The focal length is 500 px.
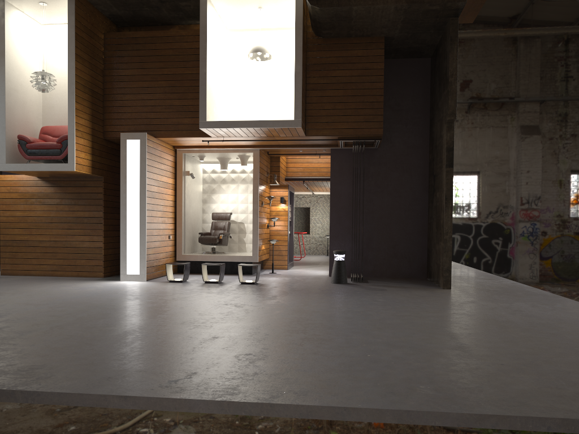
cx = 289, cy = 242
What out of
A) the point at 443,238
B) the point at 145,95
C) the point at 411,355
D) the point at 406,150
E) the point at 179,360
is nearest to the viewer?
the point at 179,360

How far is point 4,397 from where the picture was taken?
11.5 ft

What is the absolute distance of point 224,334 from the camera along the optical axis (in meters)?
5.36

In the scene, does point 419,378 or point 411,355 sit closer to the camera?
point 419,378

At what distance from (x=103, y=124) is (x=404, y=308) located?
25.2ft

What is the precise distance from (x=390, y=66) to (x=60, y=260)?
869 cm

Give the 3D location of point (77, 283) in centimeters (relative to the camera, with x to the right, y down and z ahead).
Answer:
(-418, 83, 986)

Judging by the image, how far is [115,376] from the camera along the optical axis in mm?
3853

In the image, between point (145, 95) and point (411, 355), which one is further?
point (145, 95)

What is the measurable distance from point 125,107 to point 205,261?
3973mm

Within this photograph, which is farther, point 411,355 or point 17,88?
point 17,88

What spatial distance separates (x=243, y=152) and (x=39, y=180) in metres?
4.61

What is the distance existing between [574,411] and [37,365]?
13.1 feet

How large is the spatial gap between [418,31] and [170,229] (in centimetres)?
690

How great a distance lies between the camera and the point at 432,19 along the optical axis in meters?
9.37

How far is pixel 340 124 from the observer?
408 inches

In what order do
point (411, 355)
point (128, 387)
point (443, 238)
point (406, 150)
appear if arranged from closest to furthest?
point (128, 387) → point (411, 355) → point (443, 238) → point (406, 150)

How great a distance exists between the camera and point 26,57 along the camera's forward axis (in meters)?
10.6

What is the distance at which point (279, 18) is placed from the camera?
424 inches

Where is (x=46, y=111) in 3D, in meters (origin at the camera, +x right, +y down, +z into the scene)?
(-5.40, -2.91, 11.13)

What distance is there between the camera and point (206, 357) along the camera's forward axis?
4.41m

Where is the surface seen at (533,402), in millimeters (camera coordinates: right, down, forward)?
(1642, 1078, 3371)

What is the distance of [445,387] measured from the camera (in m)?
3.66
